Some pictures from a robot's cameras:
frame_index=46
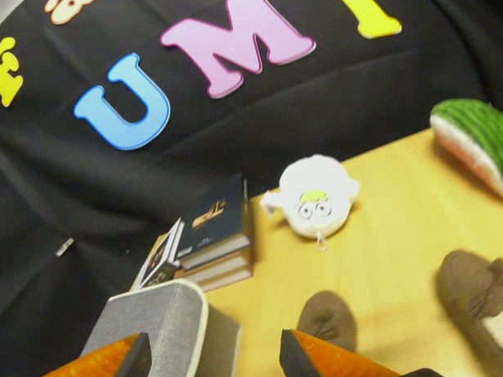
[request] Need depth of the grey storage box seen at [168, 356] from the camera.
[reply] around 23.0 centimetres
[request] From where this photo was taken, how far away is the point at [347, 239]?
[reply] around 48.4 centimetres
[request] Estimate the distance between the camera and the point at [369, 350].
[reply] around 26.4 centimetres
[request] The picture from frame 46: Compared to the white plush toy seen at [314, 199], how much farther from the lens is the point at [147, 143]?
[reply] around 35.5 centimetres
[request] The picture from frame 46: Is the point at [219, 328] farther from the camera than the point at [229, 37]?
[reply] no
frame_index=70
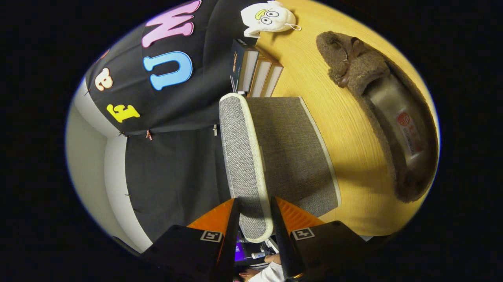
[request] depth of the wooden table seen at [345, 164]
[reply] around 18.0 centimetres
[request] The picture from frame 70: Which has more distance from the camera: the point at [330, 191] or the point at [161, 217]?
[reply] the point at [161, 217]
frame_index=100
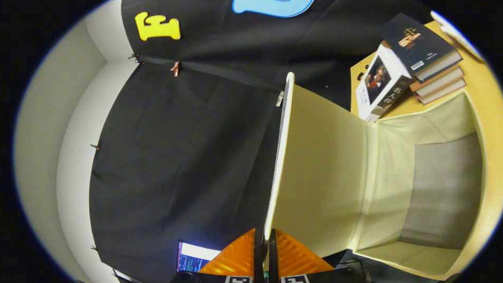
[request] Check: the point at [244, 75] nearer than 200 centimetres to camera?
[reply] yes
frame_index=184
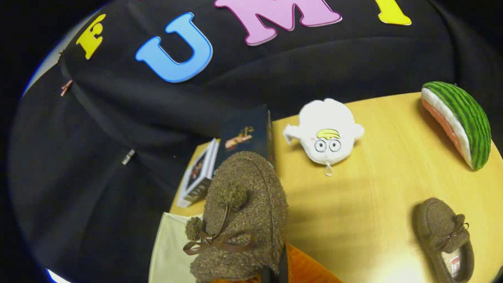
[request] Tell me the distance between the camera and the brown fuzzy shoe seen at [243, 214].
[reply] around 12.3 centimetres
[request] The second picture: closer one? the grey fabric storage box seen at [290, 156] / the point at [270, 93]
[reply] the grey fabric storage box seen at [290, 156]
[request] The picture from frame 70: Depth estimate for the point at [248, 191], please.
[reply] around 13.6 centimetres
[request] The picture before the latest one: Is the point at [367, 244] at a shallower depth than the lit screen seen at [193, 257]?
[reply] yes
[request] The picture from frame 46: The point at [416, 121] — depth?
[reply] around 75.5 centimetres
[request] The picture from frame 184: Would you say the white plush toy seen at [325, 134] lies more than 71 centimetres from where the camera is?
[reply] no
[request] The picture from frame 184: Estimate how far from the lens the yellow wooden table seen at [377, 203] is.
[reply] around 29.1 centimetres
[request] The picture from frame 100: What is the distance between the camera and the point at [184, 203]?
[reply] around 82.7 centimetres
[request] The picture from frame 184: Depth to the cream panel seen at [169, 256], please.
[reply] around 30.9 centimetres
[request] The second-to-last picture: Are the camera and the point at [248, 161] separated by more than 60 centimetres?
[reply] yes
